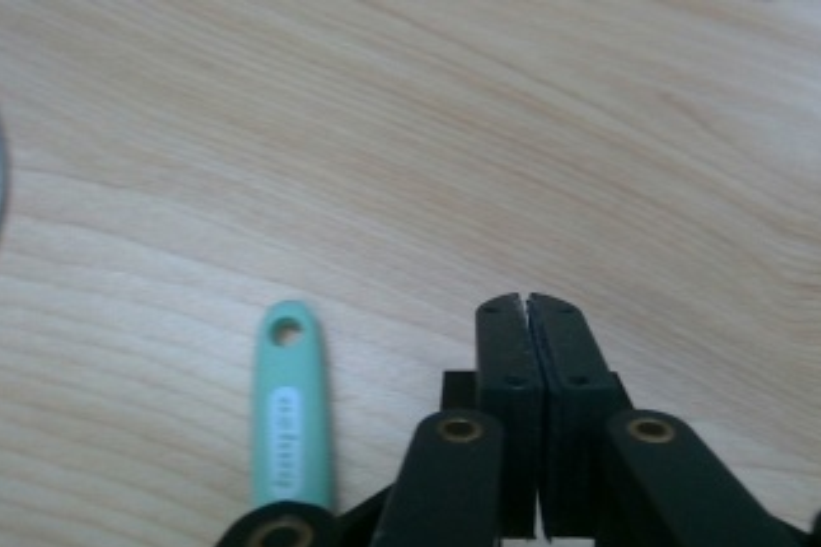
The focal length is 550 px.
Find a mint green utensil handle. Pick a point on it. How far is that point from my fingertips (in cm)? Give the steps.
Where the fingertips would meet: pixel (520, 337), depth ≈ 11.2 cm
Mint green utensil handle: pixel (293, 426), depth ≈ 12.8 cm
Forward = object depth - fingertip depth = 12.8 - 11.2 = 1.6 cm
Right of the fingertips ≈ -5.1 cm
Down from the fingertips ≈ 2.2 cm
Total distance = √(forward² + right² + down²) = √(1.6² + (-5.1)² + 2.2²) = 5.8 cm
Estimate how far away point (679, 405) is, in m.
0.14
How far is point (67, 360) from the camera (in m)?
0.13
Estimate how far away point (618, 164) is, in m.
0.17
